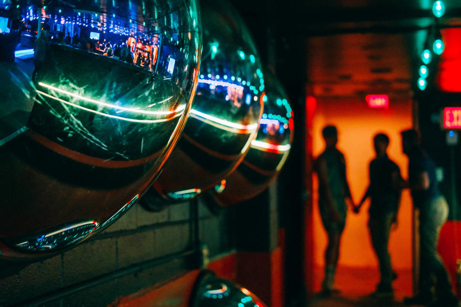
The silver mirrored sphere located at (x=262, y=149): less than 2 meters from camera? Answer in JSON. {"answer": false}
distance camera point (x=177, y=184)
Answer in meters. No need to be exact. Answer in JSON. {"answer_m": 3.4}
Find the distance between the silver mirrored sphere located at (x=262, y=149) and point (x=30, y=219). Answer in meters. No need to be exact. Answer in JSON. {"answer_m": 1.2}
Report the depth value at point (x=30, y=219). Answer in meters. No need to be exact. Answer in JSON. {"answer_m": 3.0}
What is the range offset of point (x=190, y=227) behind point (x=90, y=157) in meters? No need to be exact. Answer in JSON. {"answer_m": 1.6}
